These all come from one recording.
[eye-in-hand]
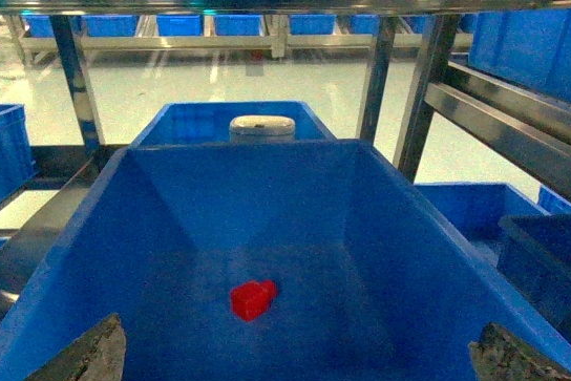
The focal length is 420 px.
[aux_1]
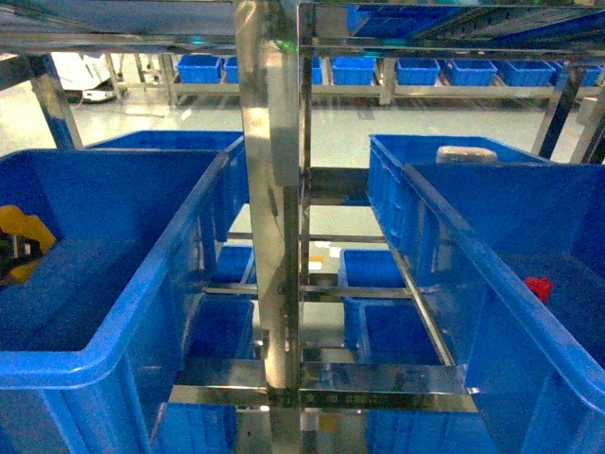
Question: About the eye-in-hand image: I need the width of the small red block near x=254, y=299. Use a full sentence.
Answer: The small red block near x=254, y=299 is approximately 44 millimeters in width.

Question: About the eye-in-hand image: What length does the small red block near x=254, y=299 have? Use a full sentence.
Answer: The true length of the small red block near x=254, y=299, not its pixel size, is 67 millimeters.

